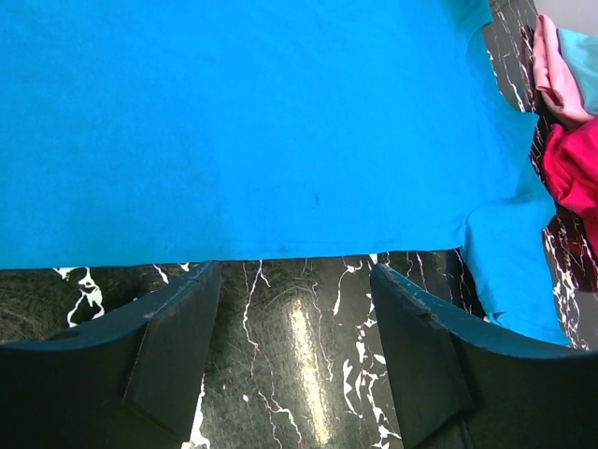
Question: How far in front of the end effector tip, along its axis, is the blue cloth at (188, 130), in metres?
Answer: 0.121

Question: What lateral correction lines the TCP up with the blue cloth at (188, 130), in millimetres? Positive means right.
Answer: -72

